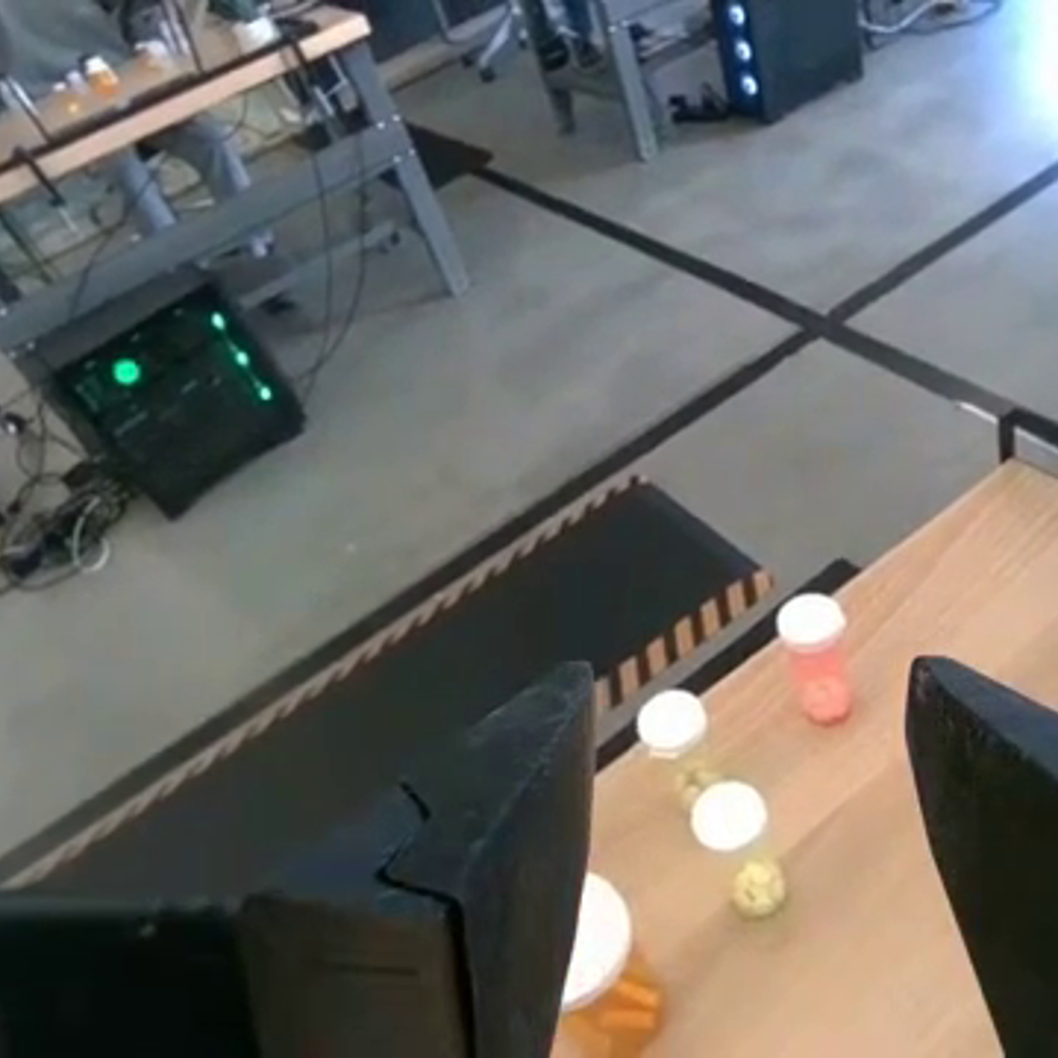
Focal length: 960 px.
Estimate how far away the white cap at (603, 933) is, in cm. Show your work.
Physical span ≈ 3.7 cm
Edge pixels: (590, 1002), (612, 887)
Apparent span = √((612 − 590)² + (1002 − 887)²) = 117 px
Distance = focal length × physical span ÷ apparent span = 960 × 3.7 ÷ 117 = 30.4 cm
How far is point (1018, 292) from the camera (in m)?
2.28
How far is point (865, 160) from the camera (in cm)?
295.4
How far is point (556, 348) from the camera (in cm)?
260.3
